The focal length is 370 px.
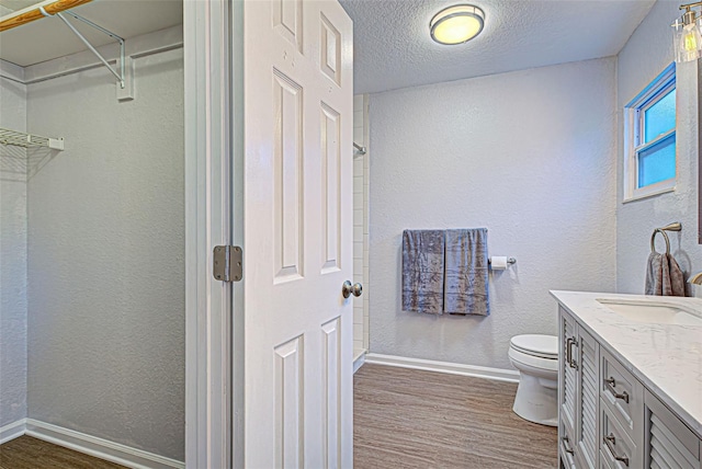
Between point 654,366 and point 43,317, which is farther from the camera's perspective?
point 43,317

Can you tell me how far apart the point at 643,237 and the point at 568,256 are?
1.82 ft

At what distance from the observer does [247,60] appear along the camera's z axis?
0.89m

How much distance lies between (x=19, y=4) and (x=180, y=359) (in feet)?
5.59

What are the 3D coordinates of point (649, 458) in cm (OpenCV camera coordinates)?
(58, 44, 73)

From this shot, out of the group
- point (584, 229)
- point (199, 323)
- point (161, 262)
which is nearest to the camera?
point (199, 323)

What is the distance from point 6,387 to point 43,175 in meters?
1.09

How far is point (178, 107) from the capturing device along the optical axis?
163 centimetres

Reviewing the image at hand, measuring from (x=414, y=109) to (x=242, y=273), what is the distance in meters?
2.49

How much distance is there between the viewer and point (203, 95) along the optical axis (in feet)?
3.03

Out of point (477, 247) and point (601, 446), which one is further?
point (477, 247)

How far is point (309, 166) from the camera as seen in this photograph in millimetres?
1180

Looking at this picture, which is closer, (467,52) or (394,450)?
(394,450)

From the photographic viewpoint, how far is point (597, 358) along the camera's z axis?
1.05 m

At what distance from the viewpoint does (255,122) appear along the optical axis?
3.02ft

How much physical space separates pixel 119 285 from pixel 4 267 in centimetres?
68

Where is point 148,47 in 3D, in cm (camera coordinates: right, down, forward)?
(-91, -84, 167)

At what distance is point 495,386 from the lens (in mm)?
2646

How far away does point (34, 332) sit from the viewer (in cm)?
194

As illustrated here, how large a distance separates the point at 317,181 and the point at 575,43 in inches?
82.6

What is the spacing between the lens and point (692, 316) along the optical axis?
49.4 inches

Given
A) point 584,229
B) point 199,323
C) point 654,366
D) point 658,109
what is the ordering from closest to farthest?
point 654,366 < point 199,323 < point 658,109 < point 584,229

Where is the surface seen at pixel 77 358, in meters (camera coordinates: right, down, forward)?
(-1.34, 0.61, 1.83)
